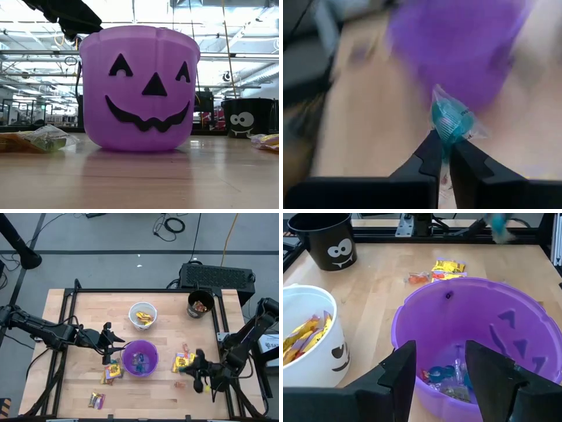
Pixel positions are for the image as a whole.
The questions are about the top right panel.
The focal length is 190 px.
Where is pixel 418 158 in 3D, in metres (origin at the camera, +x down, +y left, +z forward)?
(0.020, 0.001, 0.070)

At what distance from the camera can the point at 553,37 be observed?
1.116 feet

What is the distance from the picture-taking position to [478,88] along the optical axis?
0.26 m

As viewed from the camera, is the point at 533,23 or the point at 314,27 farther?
the point at 314,27

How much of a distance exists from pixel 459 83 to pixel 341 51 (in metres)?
0.40

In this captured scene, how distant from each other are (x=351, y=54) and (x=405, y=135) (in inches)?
12.05

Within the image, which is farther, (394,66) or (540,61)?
(394,66)

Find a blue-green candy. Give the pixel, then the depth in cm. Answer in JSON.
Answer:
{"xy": [452, 120], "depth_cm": 9.4}

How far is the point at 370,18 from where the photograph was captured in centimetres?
60.4

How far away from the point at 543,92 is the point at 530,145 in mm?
94

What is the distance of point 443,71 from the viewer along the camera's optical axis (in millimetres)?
222

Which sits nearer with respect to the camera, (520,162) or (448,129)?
(448,129)

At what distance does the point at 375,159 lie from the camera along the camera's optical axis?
28.7 cm

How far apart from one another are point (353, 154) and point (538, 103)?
0.29 m

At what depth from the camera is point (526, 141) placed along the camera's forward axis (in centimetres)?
24.2

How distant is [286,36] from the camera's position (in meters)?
0.66

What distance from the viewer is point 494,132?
261 mm

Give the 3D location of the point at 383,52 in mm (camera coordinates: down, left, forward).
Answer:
(-126, 95, 462)
